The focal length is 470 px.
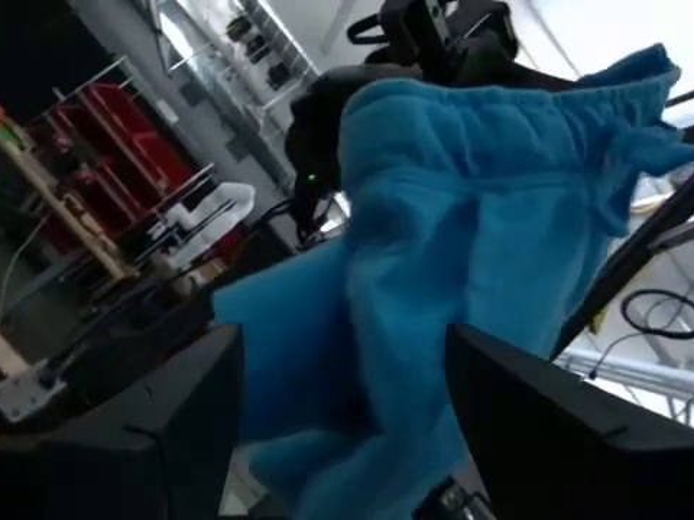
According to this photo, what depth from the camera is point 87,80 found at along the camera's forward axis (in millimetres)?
3488

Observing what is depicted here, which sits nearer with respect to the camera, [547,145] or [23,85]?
[547,145]

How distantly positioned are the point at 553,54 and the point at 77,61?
3432 millimetres

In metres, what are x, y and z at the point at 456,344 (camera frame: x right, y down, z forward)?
(0.023, 0.018, 0.100)

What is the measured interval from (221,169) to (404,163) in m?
3.991

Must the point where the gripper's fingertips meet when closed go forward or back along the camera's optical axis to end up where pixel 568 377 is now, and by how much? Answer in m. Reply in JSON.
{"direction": "back", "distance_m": 0.031}

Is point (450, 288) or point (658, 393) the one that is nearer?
point (450, 288)

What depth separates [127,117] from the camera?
3.658 metres

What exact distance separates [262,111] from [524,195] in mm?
4126

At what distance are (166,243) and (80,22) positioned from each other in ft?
7.404

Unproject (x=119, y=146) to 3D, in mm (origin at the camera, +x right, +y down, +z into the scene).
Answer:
(-1798, -898, 3560)

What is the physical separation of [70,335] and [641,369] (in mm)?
4272

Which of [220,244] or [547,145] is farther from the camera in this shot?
[220,244]

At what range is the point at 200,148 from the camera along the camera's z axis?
152.51 inches

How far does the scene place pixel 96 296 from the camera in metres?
3.808

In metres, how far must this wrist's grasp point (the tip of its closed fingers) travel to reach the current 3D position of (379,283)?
0.024

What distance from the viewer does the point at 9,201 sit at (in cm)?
332.4

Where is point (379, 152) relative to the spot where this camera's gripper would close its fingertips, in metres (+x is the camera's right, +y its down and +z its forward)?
(0.008, -0.051, 0.027)

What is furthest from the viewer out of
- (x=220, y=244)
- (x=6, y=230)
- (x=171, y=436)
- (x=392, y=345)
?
(x=6, y=230)

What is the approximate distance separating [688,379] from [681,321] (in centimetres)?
61.7

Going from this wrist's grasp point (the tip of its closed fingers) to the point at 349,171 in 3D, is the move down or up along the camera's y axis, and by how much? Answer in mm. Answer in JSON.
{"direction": "up", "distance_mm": 47}

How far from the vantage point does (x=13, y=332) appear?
257.1cm

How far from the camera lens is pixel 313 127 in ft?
1.251

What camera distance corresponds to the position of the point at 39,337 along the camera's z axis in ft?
9.278

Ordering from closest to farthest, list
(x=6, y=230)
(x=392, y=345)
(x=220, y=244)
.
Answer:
(x=392, y=345), (x=220, y=244), (x=6, y=230)

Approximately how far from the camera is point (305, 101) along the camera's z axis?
37.5 centimetres

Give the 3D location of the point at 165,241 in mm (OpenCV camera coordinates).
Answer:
(-1018, -102, 2553)
